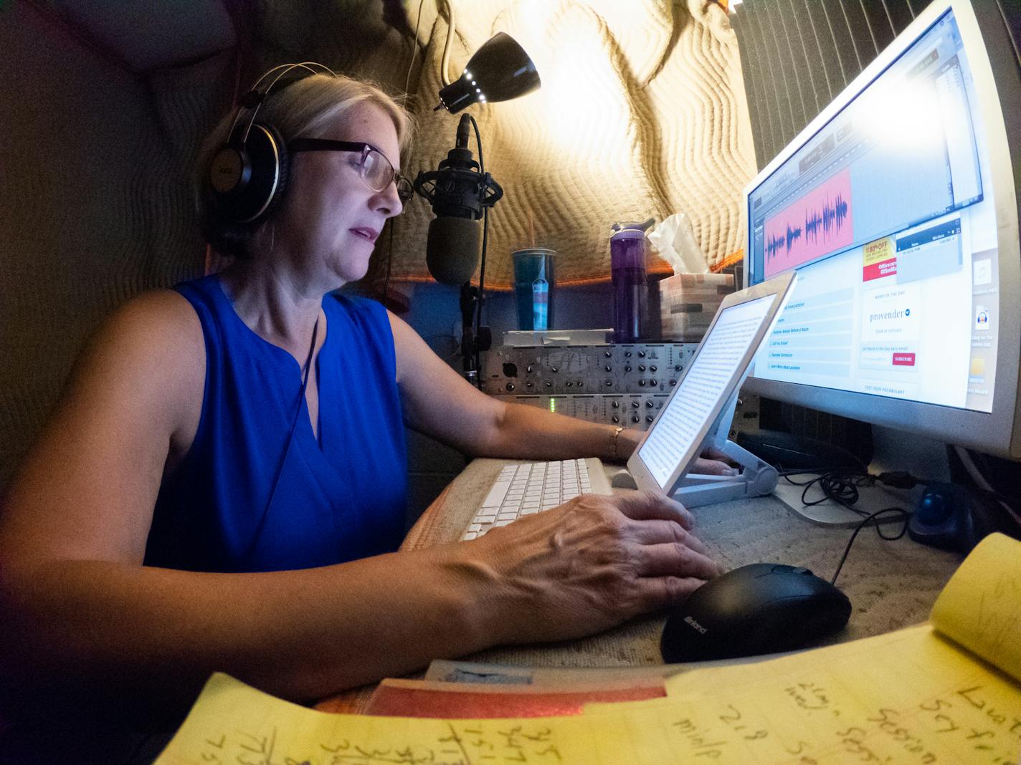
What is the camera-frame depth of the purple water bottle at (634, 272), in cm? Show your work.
Edge pixels: (632, 222), (625, 343)
True size across the line of sight ~ 31.5 cm
Size in pixels = sqrt((632 - 625)**2 + (343 - 222)**2) = 121 px
Focal length ~ 510 px
Depth = focal length * true size / size in pixels = 510 * 31.5 / 121 = 132.8 cm
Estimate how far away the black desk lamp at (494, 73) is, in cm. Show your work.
Edge pixels: (435, 110), (522, 46)
True size across the line of sight ~ 25.7 cm
Size in pixels = sqrt((522 - 435)**2 + (110 - 46)**2) = 108 px
Depth = focal length * true size / size in pixels = 510 * 25.7 / 108 = 121.4 cm
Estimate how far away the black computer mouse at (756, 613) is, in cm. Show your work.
Edge pixels: (661, 634), (852, 607)
True size across the line of sight ~ 12.7 cm
Size in pixels = sqrt((852 - 661)**2 + (634 - 607)**2) = 193 px
Depth = focal length * true size / size in pixels = 510 * 12.7 / 193 = 33.6 cm
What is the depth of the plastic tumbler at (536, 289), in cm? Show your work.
Edge pixels: (533, 248), (533, 330)
True size across the line of sight ~ 22.9 cm
Size in pixels = 330 - 248 = 82 px
Depth = focal length * true size / size in pixels = 510 * 22.9 / 82 = 142.4 cm
